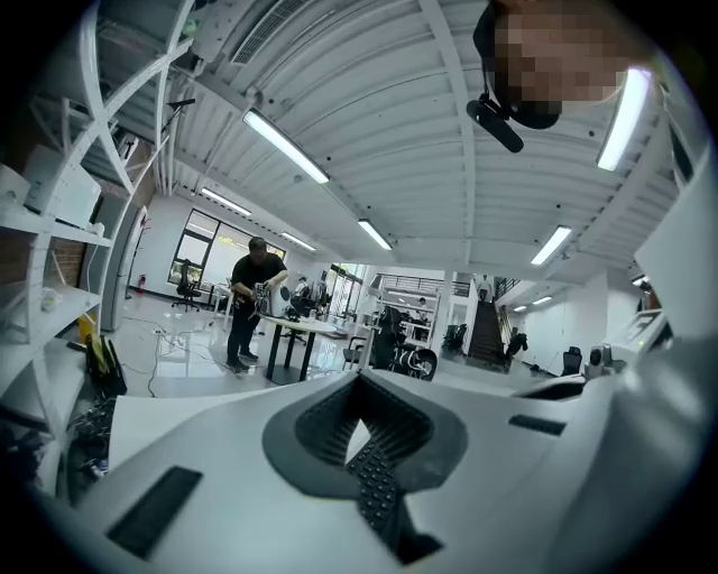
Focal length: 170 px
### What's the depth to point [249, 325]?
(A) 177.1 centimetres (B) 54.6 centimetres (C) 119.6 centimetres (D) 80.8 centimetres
A

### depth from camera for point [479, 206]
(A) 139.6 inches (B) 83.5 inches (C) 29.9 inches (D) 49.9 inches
B

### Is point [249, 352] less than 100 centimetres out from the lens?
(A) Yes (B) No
B

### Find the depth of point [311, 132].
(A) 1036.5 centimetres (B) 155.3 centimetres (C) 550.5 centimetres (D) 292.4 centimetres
B

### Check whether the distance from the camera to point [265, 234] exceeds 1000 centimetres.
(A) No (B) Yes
A

